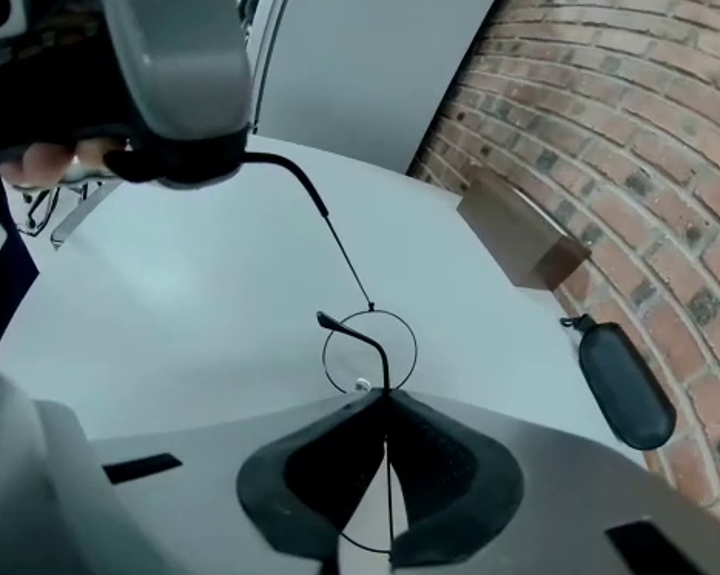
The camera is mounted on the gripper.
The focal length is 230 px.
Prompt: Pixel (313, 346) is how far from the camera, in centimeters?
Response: About 15.9cm

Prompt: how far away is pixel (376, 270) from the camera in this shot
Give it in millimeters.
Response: About 227mm

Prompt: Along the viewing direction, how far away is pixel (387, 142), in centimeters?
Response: About 63.4cm

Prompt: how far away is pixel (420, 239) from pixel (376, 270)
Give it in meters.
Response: About 0.099m

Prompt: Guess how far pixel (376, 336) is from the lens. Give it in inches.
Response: About 7.0in

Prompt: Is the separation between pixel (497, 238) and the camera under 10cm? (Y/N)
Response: N

